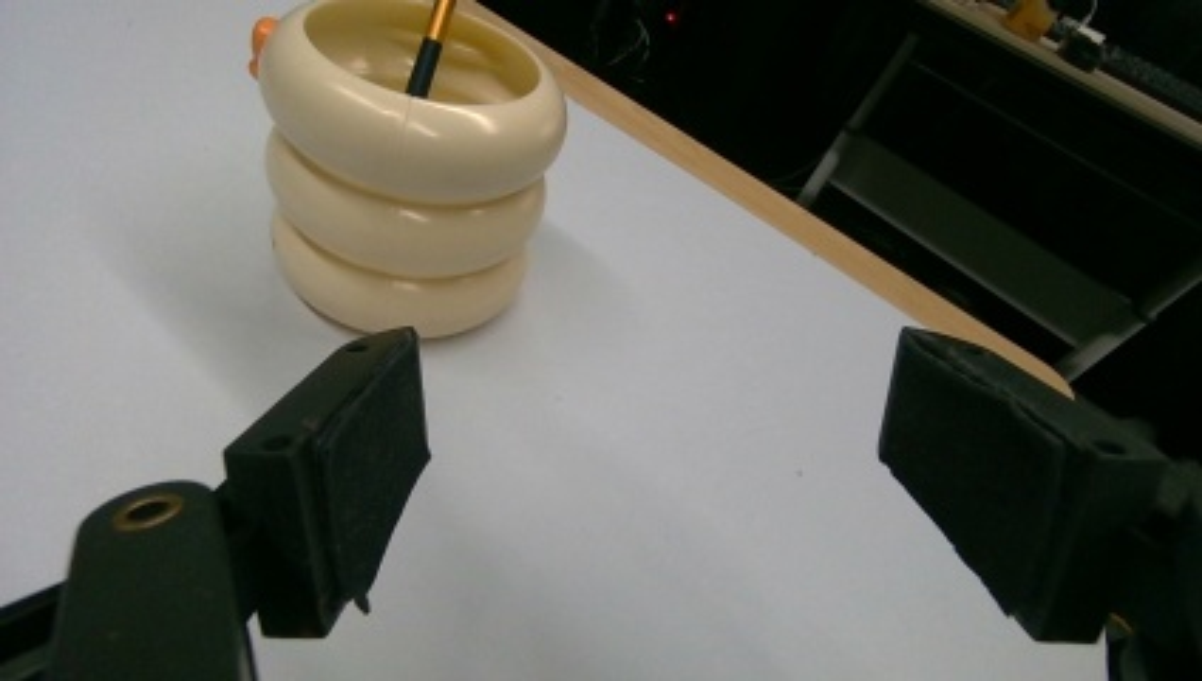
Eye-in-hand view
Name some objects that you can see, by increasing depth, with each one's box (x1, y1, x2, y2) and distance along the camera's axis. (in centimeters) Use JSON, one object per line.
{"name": "cream ribbed cup", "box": [258, 0, 567, 338], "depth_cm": 19.8}
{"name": "black and gold pen", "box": [405, 0, 454, 99], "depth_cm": 22.9}

